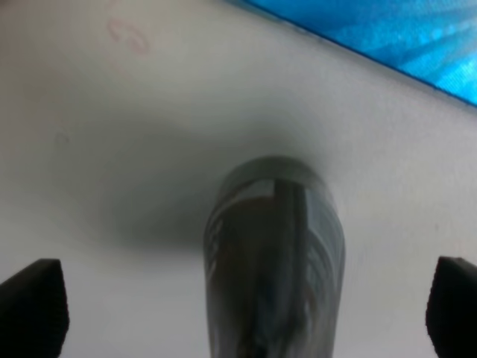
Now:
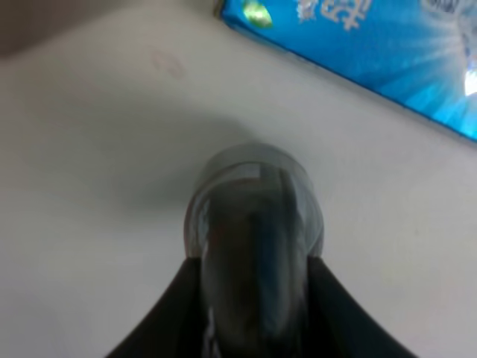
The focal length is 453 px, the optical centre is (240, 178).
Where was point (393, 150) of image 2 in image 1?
[410, 135]
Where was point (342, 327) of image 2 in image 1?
on the gripper
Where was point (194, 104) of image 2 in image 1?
[167, 87]
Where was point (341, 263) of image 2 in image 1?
[348, 267]
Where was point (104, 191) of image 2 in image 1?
[65, 194]
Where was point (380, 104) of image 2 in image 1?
[394, 80]
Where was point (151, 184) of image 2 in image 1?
[121, 185]
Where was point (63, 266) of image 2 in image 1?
hidden
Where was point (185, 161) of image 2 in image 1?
[159, 156]
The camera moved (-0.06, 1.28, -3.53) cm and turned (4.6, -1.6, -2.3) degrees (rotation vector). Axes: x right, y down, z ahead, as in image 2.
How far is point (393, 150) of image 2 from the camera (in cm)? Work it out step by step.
Same point in image 1: (410, 135)
Lens distortion: small
With the camera's turn undone = (410, 135) rotated by (-4.6, 1.6, 2.3) degrees = (425, 178)
Parallax in x = 425 - 393 = 32 px
Pixels from centre = 425 - 240 = 185 px
Depth = (focal length · move right - pixels from centre · move ahead) / parallax = (453 · (-0.06) - 185 · (-3.53)) / 32 = (-27.18 - (-653.05)) / 32 = 625.87 / 32 = 19.6 cm
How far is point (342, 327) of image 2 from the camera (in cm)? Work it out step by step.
Same point in image 1: it moves with the camera, so can't triangulate
Depth by eye ≈ 8.6 cm
